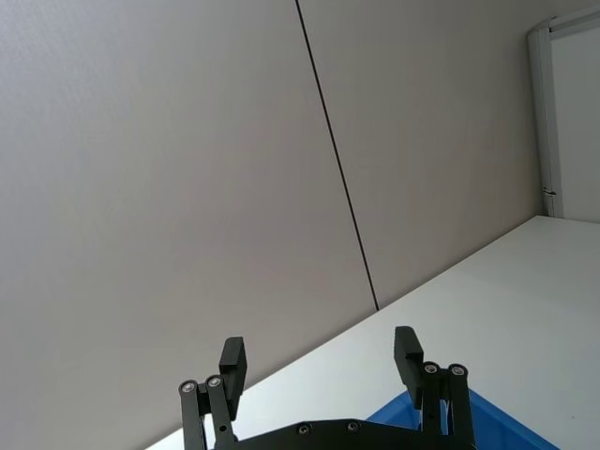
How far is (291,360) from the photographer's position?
0.557 m

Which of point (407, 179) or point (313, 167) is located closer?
point (313, 167)

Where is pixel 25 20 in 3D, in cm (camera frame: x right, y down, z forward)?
(-27.3, -19.7, 36.3)

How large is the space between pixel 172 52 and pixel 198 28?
0.140 feet

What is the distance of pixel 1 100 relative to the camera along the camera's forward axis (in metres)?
0.364

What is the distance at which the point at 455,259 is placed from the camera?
68.0 centimetres

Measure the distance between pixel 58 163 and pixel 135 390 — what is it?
0.288m

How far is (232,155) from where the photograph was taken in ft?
1.550

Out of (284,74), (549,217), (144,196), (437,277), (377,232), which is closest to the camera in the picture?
(144,196)

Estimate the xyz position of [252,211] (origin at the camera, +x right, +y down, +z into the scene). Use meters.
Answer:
(-0.066, -0.011, 0.497)

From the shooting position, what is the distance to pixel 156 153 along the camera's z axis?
43.3 centimetres

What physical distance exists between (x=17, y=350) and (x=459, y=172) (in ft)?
2.222

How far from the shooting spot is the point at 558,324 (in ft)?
1.525

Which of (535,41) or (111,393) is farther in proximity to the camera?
(535,41)

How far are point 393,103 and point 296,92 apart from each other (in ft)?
0.531

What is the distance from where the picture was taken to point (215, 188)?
470 millimetres

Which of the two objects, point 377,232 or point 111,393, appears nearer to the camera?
point 111,393

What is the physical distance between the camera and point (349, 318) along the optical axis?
59.6 centimetres

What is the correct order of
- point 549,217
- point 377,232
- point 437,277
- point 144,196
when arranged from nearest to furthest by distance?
1. point 144,196
2. point 377,232
3. point 437,277
4. point 549,217

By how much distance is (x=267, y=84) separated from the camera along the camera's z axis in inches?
18.83

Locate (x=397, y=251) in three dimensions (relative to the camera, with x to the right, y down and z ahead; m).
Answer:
(0.161, 0.054, 0.620)

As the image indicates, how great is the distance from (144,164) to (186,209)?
71 millimetres

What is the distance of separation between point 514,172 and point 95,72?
709 mm
